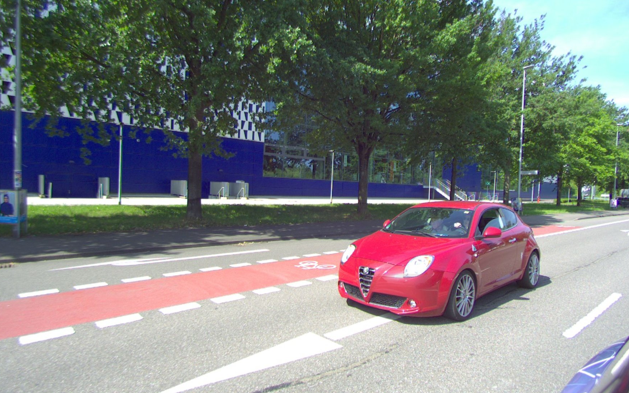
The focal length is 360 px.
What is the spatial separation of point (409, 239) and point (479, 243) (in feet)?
2.80

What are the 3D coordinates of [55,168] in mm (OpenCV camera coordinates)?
(-16394, -1697, 22059)

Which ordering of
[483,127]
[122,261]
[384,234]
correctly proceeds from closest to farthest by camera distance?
[384,234] < [122,261] < [483,127]

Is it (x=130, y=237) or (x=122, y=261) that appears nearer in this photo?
(x=122, y=261)

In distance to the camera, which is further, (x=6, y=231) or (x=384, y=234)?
(x=6, y=231)

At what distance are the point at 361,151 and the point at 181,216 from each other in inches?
417

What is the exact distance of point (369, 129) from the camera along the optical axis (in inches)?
738

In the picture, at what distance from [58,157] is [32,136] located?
5.82 feet

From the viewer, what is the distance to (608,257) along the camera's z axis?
9.49 m

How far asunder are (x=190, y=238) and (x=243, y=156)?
20.9 meters

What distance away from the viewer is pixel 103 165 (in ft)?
78.2

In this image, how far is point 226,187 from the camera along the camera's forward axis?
26.8 meters

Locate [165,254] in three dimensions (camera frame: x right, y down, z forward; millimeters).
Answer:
(-3699, 1375, 8741)

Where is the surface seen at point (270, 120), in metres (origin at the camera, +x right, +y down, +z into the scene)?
(-2.66, -4.45, 21.50)

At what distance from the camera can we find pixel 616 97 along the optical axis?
45.0 m

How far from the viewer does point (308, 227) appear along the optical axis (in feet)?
49.0

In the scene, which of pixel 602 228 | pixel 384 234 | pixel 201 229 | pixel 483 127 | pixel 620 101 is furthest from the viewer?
pixel 620 101

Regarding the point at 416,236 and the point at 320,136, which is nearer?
the point at 416,236

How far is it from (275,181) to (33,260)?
2592cm

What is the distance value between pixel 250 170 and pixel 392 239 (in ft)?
90.0

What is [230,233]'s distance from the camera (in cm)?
1214

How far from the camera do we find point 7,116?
67.1 feet

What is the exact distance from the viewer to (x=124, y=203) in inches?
756
